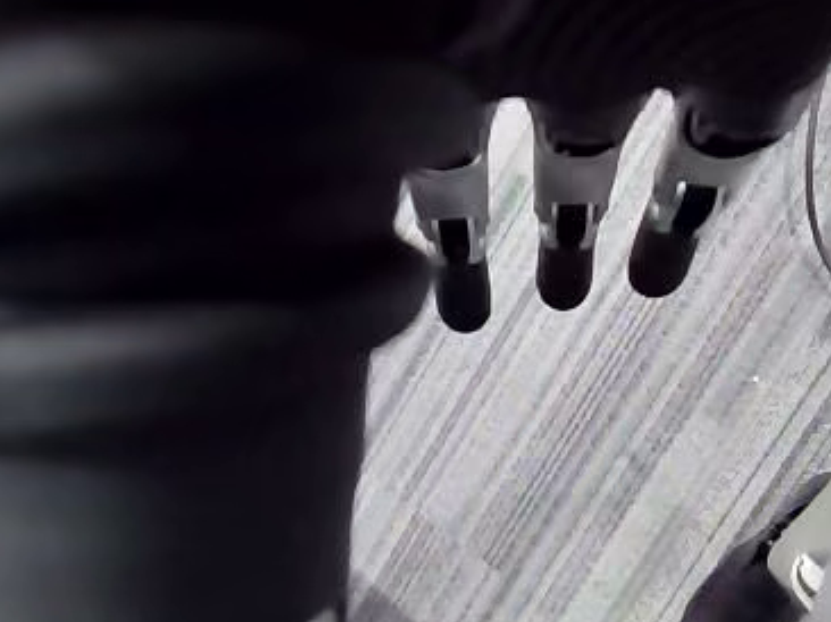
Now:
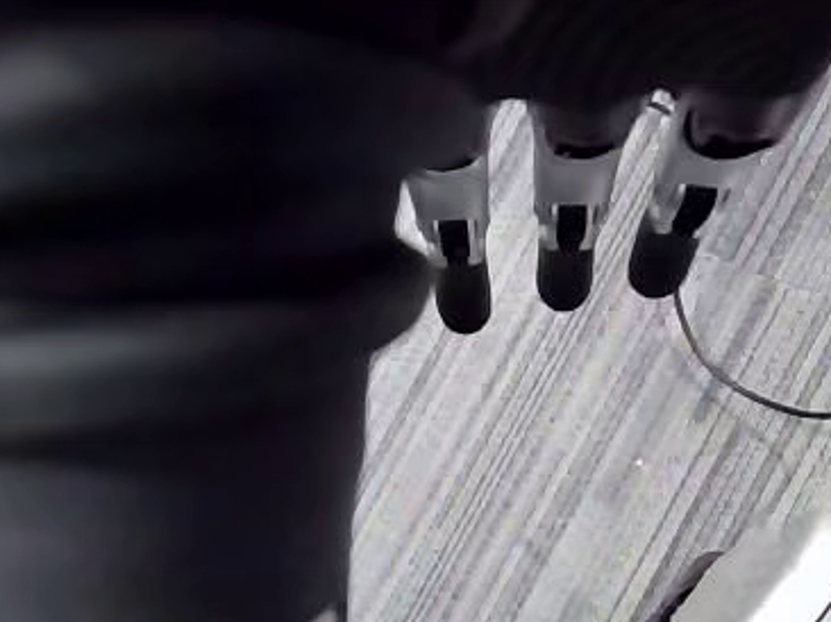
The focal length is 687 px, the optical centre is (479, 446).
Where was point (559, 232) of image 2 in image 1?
on the gripper
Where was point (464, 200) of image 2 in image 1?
on the gripper
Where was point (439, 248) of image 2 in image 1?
on the gripper
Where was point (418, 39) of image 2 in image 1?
on the gripper
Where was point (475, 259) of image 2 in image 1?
on the gripper
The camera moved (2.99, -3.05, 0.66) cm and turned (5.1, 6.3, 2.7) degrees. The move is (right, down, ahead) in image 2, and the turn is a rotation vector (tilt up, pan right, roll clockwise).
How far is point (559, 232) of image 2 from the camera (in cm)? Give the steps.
Match in image 1: it moves with the camera, so can't triangulate
Estimated depth ~ 16.3 cm
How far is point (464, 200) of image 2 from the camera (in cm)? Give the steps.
Match in image 1: it moves with the camera, so can't triangulate
Estimated depth ~ 14.4 cm
